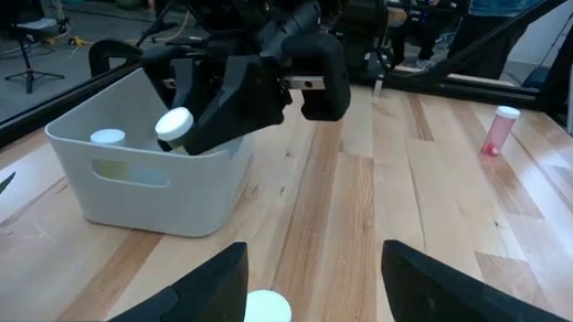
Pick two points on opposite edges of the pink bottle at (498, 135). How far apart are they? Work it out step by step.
Physical size ≈ 6.6 cm
Edges: (491, 154), (510, 107)
Size in pixels = √((510 − 491)² + (154 − 107)²) = 51 px
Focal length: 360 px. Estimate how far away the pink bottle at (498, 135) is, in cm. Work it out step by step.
Depth = focal length × physical size / size in pixels = 360 × 6.6 / 51 = 46.6 cm
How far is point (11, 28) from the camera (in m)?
3.421
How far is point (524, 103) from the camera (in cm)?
67.8
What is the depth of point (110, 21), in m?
4.489
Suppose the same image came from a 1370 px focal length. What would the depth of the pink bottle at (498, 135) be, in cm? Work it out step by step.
Depth = focal length × physical size / size in pixels = 1370 × 6.6 / 51 = 177.3 cm
